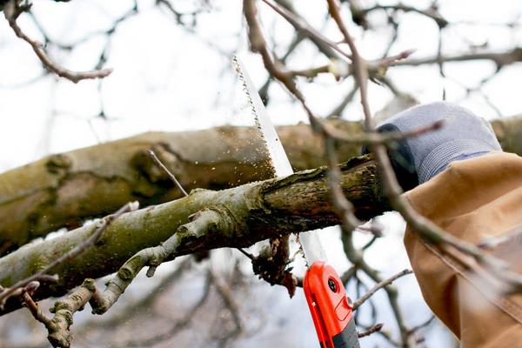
Let me know the depth of the glove cuff. (in inches)

Maybe 36.6 inches.

Give the depth of the gray work glove relative to the camera. (in inches)

Approximately 37.4 inches.

